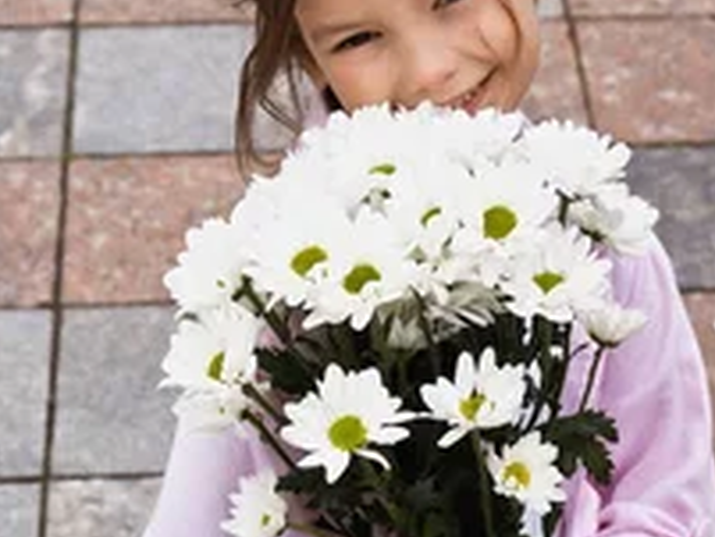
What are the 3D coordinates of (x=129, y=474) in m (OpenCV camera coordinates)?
(-0.38, 0.34, 3.83)

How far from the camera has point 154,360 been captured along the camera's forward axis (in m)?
4.03

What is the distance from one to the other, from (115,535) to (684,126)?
1.50 m

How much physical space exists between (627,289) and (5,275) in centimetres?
222

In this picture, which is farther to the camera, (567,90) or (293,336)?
(567,90)

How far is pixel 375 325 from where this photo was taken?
1.80 metres

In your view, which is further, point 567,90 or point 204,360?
point 567,90

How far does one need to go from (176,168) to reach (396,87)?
7.59 feet

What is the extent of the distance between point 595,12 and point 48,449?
1.64 metres

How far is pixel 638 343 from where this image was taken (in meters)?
2.18

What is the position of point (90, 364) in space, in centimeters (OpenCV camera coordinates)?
(-47, 17, 403)

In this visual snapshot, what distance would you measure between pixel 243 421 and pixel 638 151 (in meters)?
2.73

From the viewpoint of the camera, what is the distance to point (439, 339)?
182 centimetres

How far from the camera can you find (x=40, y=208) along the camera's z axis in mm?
4352

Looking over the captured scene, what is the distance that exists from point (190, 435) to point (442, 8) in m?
0.48

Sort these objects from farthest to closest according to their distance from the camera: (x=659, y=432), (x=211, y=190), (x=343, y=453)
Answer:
(x=211, y=190), (x=659, y=432), (x=343, y=453)

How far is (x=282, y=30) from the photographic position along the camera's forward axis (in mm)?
2256

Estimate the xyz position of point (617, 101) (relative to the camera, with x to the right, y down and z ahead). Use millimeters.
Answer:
(519, -334, 4610)

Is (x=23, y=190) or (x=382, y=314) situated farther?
(x=23, y=190)

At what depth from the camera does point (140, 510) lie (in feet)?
12.4

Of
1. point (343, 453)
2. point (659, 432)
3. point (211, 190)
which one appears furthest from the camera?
point (211, 190)

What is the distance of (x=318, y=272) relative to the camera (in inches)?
68.4

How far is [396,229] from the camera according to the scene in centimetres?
175
